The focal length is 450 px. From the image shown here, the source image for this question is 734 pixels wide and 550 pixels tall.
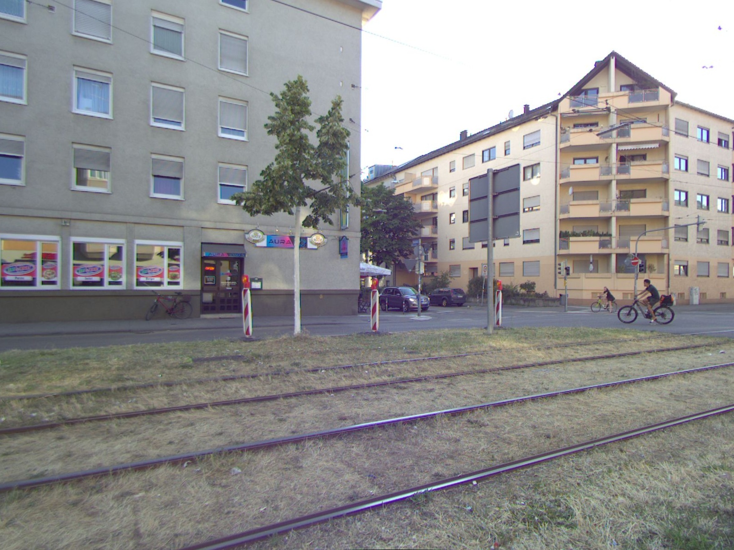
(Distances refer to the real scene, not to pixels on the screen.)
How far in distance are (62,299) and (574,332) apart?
17.3 m

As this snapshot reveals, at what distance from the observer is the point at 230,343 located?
30.6ft

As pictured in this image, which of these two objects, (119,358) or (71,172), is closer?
(119,358)

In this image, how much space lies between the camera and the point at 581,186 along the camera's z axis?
36.6 metres

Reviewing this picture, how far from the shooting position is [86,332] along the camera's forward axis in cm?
1373

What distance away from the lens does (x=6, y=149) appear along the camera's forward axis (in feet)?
53.7

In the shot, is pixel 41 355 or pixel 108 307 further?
pixel 108 307

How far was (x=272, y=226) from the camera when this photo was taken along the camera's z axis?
67.2ft

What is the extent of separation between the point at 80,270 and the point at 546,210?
3331 cm

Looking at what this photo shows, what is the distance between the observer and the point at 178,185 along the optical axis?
18.9m

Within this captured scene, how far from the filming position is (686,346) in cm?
950

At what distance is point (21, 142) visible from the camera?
16514mm

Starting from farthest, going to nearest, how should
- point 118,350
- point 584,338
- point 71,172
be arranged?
point 71,172, point 584,338, point 118,350

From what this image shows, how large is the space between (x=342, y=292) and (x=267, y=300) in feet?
12.1

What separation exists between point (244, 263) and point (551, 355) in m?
14.7

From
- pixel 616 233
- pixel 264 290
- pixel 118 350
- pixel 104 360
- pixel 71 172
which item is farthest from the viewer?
pixel 616 233

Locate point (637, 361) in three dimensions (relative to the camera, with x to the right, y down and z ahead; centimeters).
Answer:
(489, 150, 783)

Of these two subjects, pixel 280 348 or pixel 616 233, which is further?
pixel 616 233

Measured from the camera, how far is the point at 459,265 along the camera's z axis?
47.9 m

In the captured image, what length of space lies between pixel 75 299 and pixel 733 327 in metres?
22.2

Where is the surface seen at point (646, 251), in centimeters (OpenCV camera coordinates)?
(2258, -181, 3502)

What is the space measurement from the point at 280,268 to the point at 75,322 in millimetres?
7854

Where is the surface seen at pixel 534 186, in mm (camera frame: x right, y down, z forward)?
(14758, -7461, 38821)
